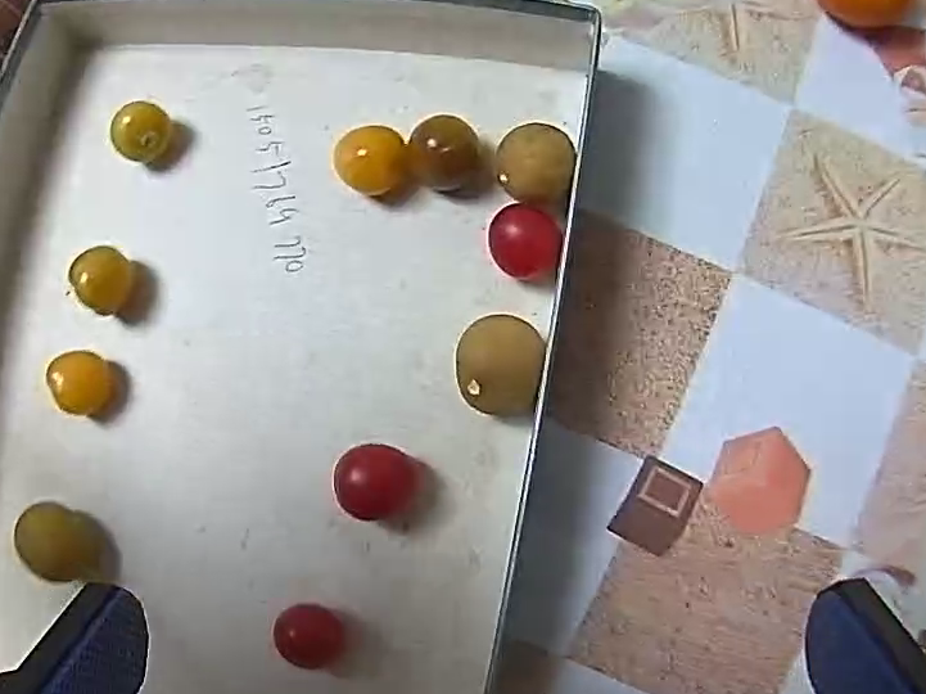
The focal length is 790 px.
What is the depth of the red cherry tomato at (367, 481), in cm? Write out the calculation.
Real size ≈ 2.4 cm
Endpoints: (334, 481), (418, 481)
Size in the image = 418 − 334 = 84 px
Distance = focal length × real size ÷ size in the image = 790 × 2.4 ÷ 84 = 22.6 cm
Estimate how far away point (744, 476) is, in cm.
22.7
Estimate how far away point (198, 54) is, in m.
0.266
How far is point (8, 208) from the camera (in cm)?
25.3
